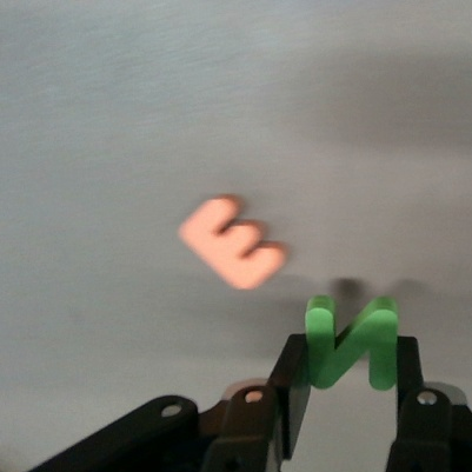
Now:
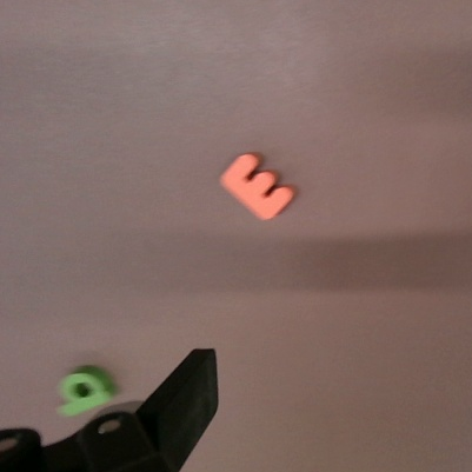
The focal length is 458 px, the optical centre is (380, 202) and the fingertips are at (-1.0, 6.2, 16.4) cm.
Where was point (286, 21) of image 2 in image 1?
[287, 13]
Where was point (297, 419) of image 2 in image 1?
out of view
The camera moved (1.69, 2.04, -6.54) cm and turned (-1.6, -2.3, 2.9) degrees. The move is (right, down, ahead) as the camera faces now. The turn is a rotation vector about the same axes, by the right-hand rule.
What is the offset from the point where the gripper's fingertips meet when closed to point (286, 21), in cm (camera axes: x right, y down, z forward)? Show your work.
Same point in image 1: (287, 13)
Lens distortion: small
With the camera's turn undone = (287, 13) rotated by (1.6, 2.3, -2.9) degrees = (295, 4)
Shift in y = 4 - 21 = -17 px
Pixels from centre = 4 - 202 = -198 px
Depth = (focal length * move down - pixels from centre * move ahead) / shift = (458 * 2.04 - (-198) * (-6.54)) / (-17) = (934.32 - 1294.92) / (-17) = -360.6 / (-17) = 21.2 cm
Right of the camera = (x - centre x) * depth / focal length = (286 - 380) * 21.2 / 458 = -4.4 cm
Down from the camera = (y - centre y) * depth / focal length = (21 - 202) * 21.2 / 458 = -8.4 cm
Offset = (right, down, depth) - fingertips = (-4.4, -8.4, 21.2) - (-1.0, 6.2, 16.4) = (-3.4, -14.6, 4.8) cm
Is that point where the fingertips would close? no
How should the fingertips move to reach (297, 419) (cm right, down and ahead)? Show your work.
Same point in image 1: out of view, so can't triangulate
Estimated depth ≈ 27.4 cm
Right of the camera = (x - centre x) * depth / focal length = (297 - 380) * 27.4 / 458 = -5.0 cm
Down from the camera = (y - centre y) * depth / focal length = (419 - 202) * 27.4 / 458 = 13.0 cm
Offset = (right, down, depth) - fingertips = (-5.0, 13.0, 27.4) - (-1.0, 6.2, 16.4) = (-4.0, 6.8, 11.0) cm
Is that point where the fingertips would close? no
